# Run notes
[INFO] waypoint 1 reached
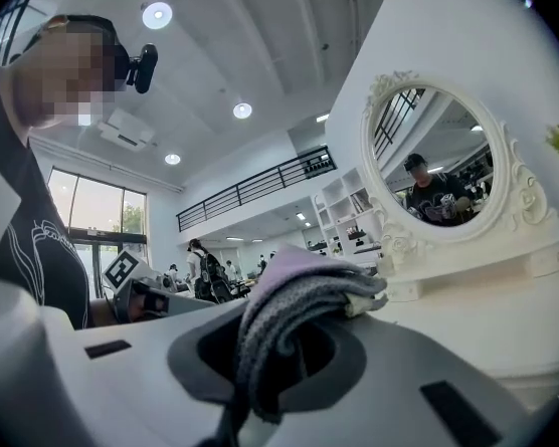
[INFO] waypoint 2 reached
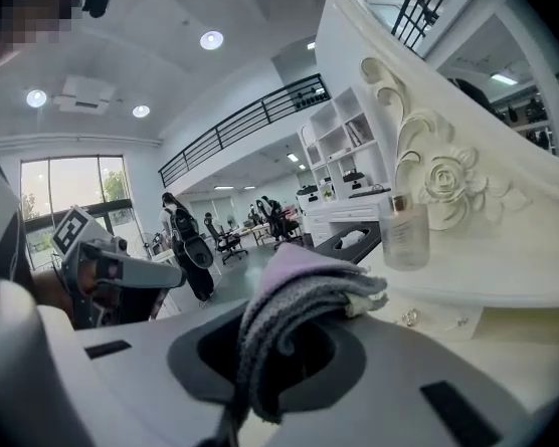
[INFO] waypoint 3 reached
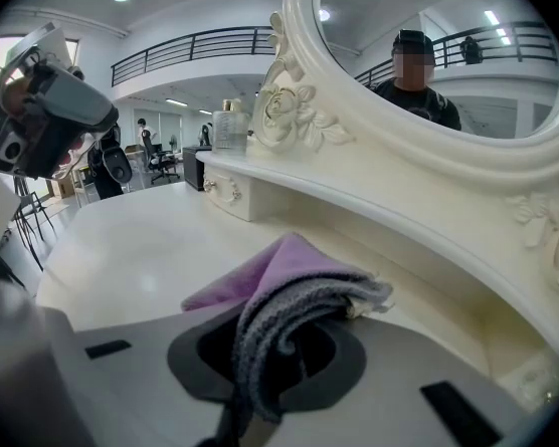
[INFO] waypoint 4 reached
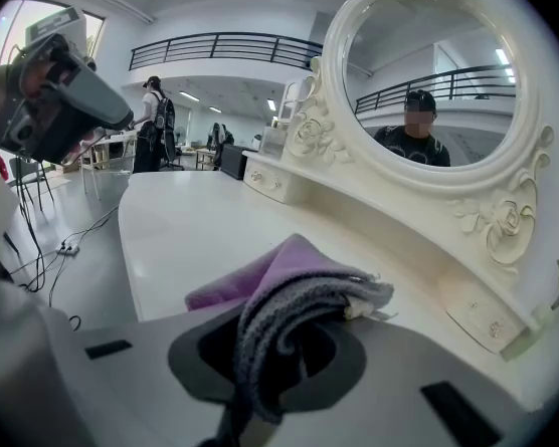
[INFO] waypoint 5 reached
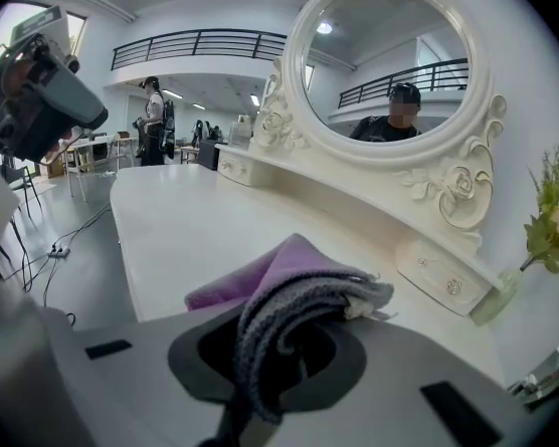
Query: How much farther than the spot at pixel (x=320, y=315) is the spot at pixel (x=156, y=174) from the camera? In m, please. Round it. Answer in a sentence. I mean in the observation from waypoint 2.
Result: The spot at pixel (x=156, y=174) is farther by 4.2 m.
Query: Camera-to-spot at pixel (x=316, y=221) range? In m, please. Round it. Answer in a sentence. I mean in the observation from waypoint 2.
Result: It's roughly 1.8 m from the lens.
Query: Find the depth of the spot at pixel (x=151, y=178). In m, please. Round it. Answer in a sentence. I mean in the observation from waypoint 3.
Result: The spot at pixel (x=151, y=178) sits about 2.7 m away.
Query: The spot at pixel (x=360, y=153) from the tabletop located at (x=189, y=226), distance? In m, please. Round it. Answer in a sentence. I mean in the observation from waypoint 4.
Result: It comes to 0.4 m.
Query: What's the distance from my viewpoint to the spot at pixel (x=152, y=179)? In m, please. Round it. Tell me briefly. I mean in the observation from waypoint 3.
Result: Roughly 2.6 m.
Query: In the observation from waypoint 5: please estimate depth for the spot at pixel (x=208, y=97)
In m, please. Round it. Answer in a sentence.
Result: It's about 3.5 m away.
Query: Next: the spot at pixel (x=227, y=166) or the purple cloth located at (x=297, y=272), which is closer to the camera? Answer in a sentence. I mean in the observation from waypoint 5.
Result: The purple cloth located at (x=297, y=272) sits closer.
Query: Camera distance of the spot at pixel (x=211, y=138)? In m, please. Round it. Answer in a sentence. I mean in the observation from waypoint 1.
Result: The depth is 4.3 m.
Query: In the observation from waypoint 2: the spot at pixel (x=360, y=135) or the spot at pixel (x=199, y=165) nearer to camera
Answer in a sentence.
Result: The spot at pixel (x=360, y=135) sits closer.
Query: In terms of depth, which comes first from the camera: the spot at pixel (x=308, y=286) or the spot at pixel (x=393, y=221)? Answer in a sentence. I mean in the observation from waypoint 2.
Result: That would be the spot at pixel (x=308, y=286).
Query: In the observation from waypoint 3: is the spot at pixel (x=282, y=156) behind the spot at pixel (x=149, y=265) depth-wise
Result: Yep
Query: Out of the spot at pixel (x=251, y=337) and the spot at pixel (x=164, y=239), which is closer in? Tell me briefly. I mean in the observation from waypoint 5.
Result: Closer: the spot at pixel (x=251, y=337)
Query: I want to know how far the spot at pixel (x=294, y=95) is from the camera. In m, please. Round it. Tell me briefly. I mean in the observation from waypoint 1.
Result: Roughly 3.8 m from the viewpoint.
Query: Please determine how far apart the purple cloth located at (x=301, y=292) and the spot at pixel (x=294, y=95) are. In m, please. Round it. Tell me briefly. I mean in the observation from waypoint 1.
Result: Straight line: 5.4 m.
